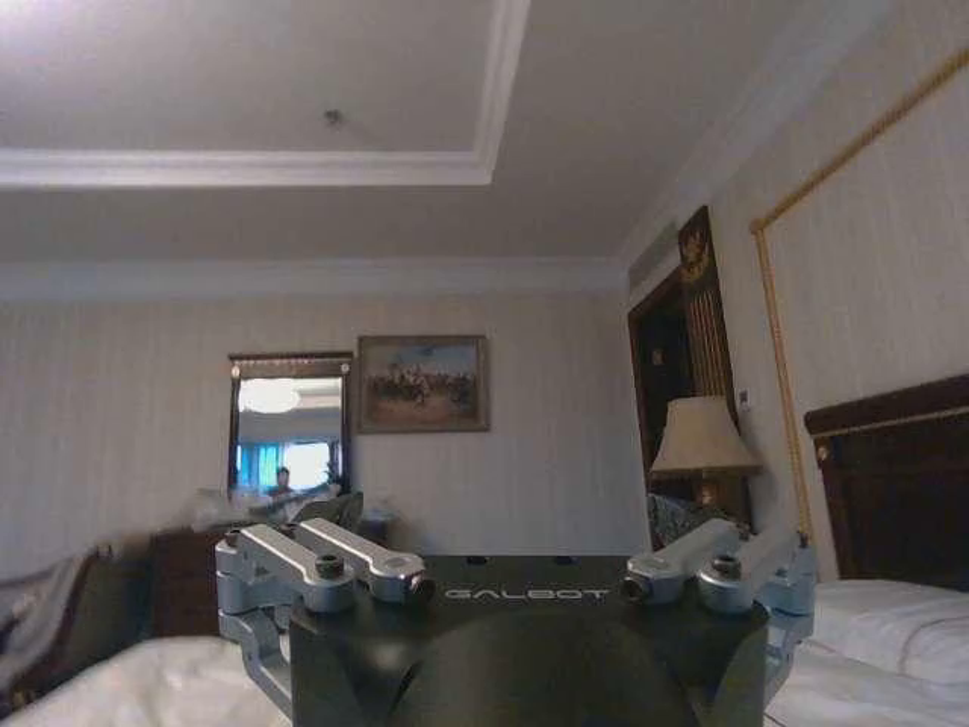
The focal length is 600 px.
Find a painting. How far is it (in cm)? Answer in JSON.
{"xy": [418, 382], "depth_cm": 372.5}
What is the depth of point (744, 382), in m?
2.52
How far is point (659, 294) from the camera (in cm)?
338.1
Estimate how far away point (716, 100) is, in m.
2.45
